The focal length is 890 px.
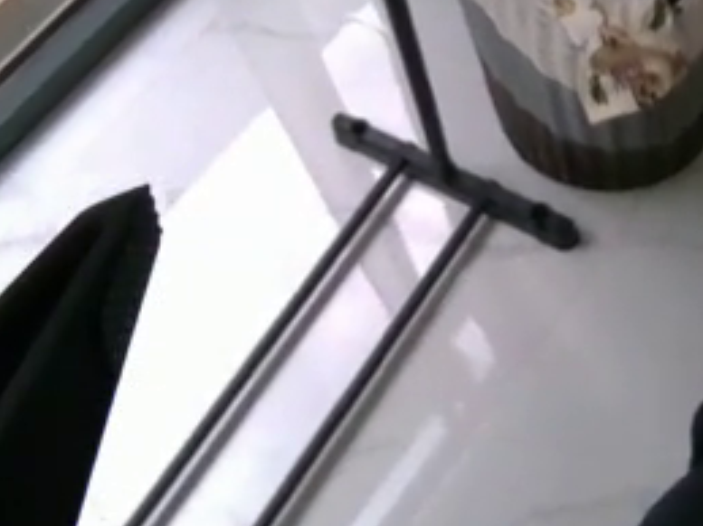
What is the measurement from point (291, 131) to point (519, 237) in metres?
0.40

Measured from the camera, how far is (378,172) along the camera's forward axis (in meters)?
1.30

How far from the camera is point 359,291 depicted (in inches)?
47.70

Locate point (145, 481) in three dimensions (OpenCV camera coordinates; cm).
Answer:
(-25.9, 27.6, 115.2)

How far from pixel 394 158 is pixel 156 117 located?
427mm

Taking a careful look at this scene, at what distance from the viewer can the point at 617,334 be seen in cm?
110.2

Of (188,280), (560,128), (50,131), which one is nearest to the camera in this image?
(560,128)

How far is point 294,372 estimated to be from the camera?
117.7 centimetres

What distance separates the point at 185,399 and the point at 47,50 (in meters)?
0.68

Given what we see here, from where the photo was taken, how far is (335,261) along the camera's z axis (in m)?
1.24

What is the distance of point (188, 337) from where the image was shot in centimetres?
124.0

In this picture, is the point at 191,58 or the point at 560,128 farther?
the point at 191,58

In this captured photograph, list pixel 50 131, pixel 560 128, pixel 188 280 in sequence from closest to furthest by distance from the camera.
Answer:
pixel 560 128 < pixel 188 280 < pixel 50 131

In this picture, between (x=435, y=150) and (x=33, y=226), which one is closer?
(x=435, y=150)

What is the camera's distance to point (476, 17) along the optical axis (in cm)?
103.0

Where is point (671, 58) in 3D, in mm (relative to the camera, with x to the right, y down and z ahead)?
(279, -179, 743)

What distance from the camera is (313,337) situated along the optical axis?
1.20m

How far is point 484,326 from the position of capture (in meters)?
1.15

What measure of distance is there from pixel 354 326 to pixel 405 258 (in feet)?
0.39

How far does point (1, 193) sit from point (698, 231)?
3.478ft

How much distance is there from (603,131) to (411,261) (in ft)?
1.10

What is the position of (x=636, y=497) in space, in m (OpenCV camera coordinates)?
(0.328, 0.269, 1.001)

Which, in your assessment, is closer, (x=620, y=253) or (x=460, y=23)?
(x=620, y=253)
